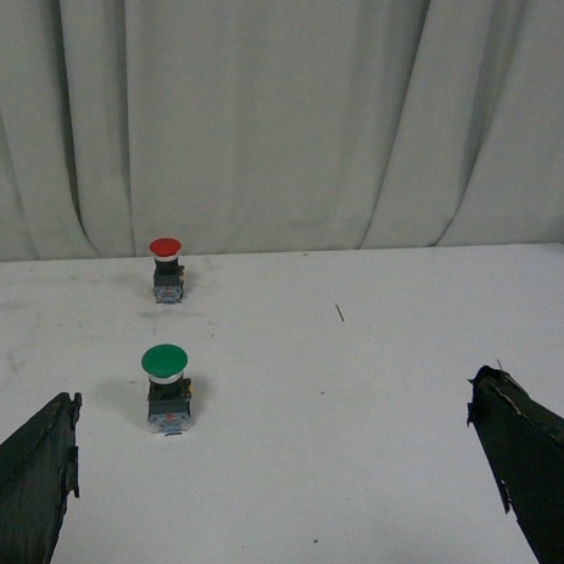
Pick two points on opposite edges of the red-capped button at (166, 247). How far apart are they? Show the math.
Real size ~ 3.7 cm
Edge pixels: (150, 247), (180, 247)
Size in the image = 180 - 150 = 30 px
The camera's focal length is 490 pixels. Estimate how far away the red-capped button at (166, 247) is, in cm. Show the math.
Distance = focal length * real size / size in the image = 490 * 3.7 / 30 = 60.4 cm
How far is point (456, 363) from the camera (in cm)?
50.6
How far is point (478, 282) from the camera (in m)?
0.642
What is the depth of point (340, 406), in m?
0.456
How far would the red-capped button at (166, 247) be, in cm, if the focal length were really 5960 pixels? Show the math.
Distance = focal length * real size / size in the image = 5960 * 3.7 / 30 = 735.1 cm
